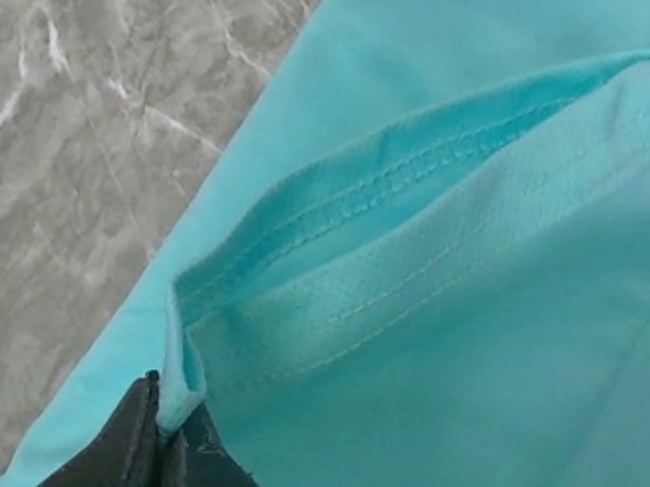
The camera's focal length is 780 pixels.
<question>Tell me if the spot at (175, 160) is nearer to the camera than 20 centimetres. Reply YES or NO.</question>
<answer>NO</answer>
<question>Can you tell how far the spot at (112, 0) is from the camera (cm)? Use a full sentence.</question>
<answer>In this image, the depth of the spot at (112, 0) is roughly 29.8 centimetres.</answer>
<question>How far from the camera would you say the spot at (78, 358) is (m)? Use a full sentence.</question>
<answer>The spot at (78, 358) has a depth from the camera of 0.286 metres.</answer>
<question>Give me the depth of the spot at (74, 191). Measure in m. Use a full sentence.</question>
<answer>Looking through the camera, the spot at (74, 191) is about 0.293 metres away.</answer>
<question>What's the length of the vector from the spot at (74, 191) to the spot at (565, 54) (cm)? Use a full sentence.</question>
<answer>Between the spot at (74, 191) and the spot at (565, 54), the distance is 17.6 centimetres.</answer>
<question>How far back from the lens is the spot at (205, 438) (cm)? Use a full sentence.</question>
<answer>The spot at (205, 438) appears at a camera distance of 11.0 centimetres.</answer>
